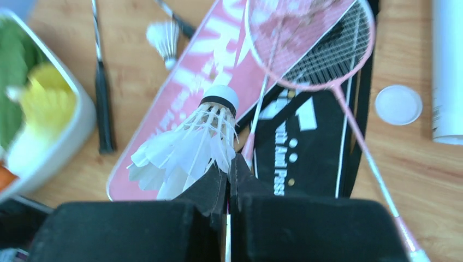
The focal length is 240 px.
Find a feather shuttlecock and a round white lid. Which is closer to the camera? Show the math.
Feather shuttlecock: pixel (177, 155), depth ≈ 12.0 cm
Round white lid: pixel (397, 102), depth ≈ 37.5 cm
Depths: 12.0 < 37.5
Answer: feather shuttlecock
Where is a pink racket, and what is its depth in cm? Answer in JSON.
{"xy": [334, 55], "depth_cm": 38.6}
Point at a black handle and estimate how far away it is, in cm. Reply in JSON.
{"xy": [101, 88], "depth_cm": 47.1}
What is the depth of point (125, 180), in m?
0.411
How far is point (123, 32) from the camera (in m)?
0.516
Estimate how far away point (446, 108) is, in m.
0.322
